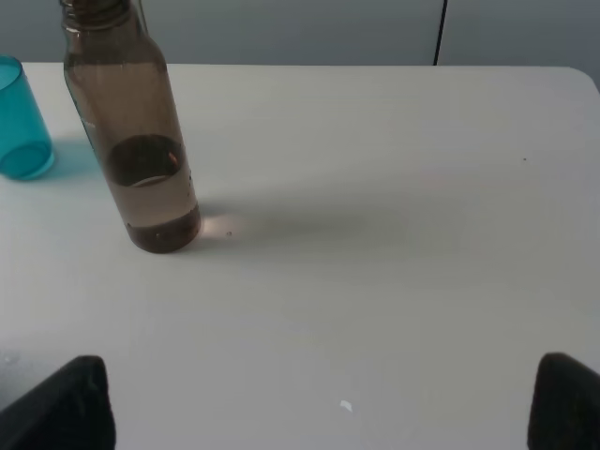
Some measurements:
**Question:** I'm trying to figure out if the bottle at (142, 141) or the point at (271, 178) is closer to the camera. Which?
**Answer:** bottle at (142, 141)

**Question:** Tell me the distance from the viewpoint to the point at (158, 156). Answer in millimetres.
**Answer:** 395

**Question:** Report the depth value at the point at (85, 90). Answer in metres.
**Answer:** 0.346

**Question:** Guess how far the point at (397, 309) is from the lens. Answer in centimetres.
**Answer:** 43.1

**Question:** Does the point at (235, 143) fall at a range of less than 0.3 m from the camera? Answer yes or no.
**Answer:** no

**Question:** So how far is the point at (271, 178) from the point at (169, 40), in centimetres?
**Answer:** 35.9

